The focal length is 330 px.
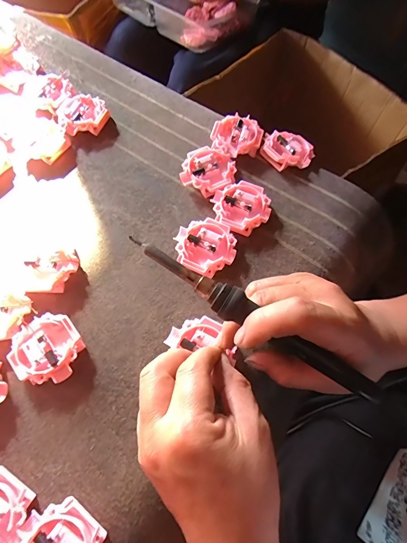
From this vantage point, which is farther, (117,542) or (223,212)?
(223,212)

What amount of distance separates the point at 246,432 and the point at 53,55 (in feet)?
1.609

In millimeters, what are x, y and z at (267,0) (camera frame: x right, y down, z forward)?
(141, -590, 727)

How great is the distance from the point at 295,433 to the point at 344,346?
242mm

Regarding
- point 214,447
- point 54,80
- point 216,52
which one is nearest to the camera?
point 214,447

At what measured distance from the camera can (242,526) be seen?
6.98 inches

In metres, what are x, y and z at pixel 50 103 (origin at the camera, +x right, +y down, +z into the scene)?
(-0.172, -0.189, 0.375)

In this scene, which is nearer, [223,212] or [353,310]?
[353,310]

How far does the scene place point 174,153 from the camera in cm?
35.9

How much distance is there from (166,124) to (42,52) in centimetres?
21.3

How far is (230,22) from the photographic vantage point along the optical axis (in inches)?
28.50

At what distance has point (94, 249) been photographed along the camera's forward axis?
0.312 meters

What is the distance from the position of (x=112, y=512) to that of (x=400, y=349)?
23.8 cm

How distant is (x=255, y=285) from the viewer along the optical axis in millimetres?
244

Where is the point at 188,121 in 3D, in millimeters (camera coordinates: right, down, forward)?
(-17, -171, 379)

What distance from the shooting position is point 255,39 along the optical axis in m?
0.783

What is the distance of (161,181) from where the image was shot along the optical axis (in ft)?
1.132

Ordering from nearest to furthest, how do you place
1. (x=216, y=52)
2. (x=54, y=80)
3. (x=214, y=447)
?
(x=214, y=447) → (x=54, y=80) → (x=216, y=52)

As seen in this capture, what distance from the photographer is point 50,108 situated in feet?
1.232

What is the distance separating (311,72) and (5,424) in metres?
0.835

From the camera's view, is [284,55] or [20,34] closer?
[20,34]

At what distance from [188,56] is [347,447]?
726 mm

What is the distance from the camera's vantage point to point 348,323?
200mm
